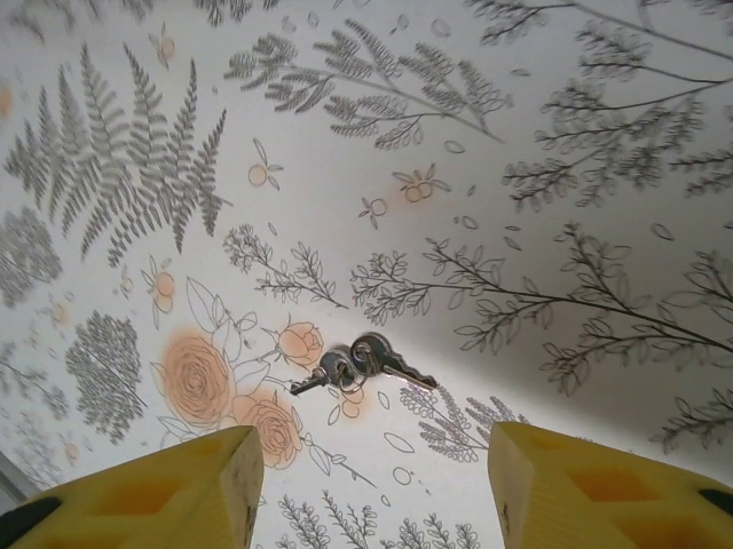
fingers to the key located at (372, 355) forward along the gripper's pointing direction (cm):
5.6
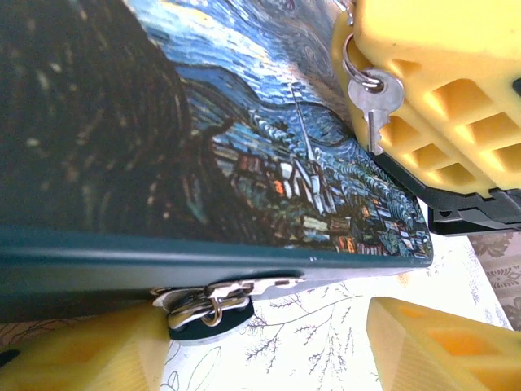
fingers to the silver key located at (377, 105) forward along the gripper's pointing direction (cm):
1.4
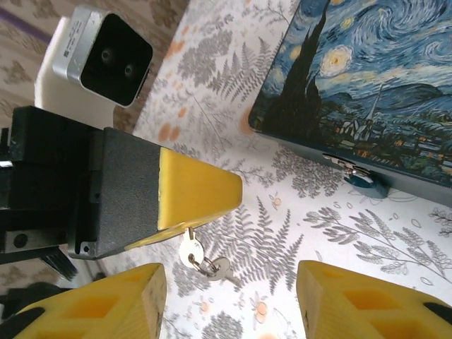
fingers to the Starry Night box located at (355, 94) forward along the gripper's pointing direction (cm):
9.9
